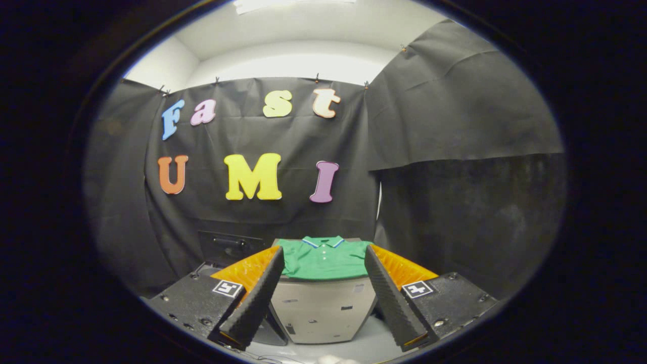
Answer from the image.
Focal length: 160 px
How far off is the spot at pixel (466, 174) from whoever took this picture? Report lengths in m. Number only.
0.404
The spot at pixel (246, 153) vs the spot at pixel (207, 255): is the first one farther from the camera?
Yes.
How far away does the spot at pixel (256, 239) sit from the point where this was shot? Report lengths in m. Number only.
0.616
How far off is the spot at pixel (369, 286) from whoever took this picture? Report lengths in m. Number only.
0.377
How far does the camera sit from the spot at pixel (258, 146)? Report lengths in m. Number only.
0.897
